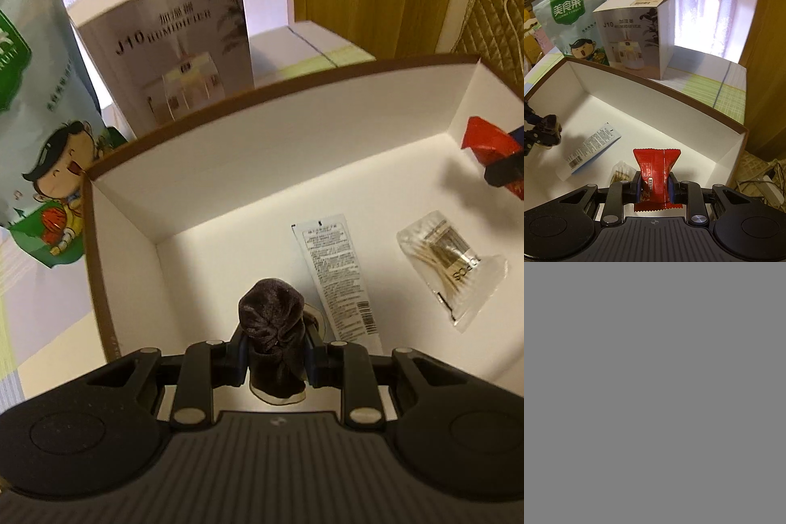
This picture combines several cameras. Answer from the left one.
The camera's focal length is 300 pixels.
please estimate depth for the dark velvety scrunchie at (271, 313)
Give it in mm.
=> 133 millimetres
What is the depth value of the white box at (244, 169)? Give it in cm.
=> 21.7 centimetres
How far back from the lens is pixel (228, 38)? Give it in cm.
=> 20.6 centimetres
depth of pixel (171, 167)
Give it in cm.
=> 18.5 centimetres
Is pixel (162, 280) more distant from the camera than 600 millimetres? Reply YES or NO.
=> NO
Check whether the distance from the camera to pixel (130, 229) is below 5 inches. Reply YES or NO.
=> NO
